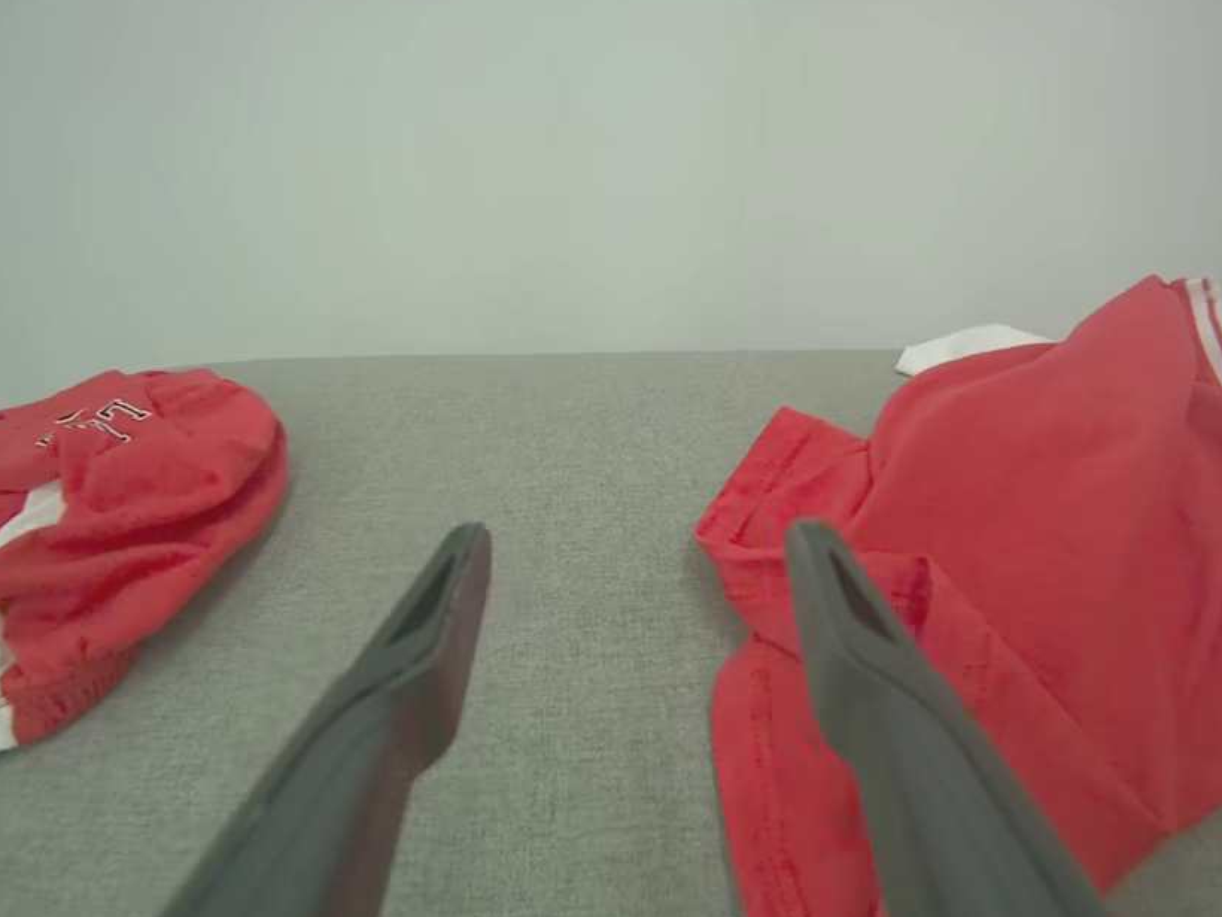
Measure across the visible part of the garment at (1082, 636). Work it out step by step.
Actual span: about 19.5 cm
Opposite edges: (914, 377), (1200, 816)
Apparent span = sqrt((1200 - 914)^2 + (816 - 377)^2) = 524 px
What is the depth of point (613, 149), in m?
0.557
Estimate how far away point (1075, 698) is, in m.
0.188
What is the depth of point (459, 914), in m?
0.177
